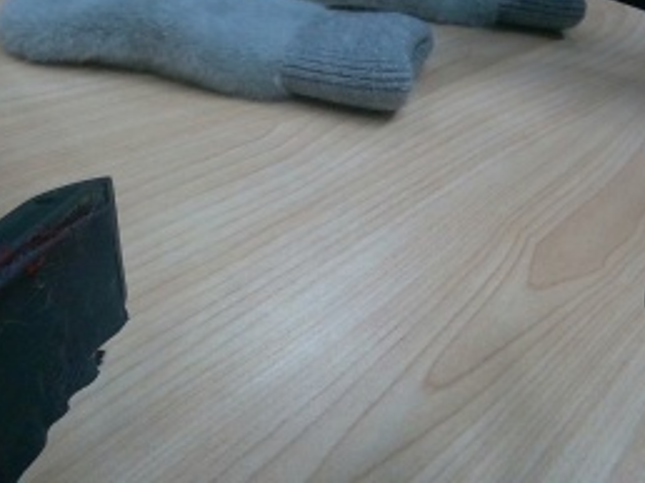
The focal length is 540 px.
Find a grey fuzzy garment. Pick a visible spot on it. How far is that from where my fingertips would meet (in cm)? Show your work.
Where the fingertips would meet: at (381, 219), depth ~ 11.4 cm
Grey fuzzy garment: at (251, 43), depth ~ 26.6 cm
Ahead = object depth - fingertip depth = 26.6 - 11.4 = 15.2 cm
Right of the fingertips ~ -5.1 cm
Down from the fingertips ~ -7.6 cm
Total distance = sqrt(ahead**2 + right**2 + down**2) = sqrt(15.2**2 + (-5.1)**2 + (-7.6)**2) = 17.7 cm
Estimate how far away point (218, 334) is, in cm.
15.9
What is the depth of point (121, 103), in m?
0.256
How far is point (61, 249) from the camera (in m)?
0.071
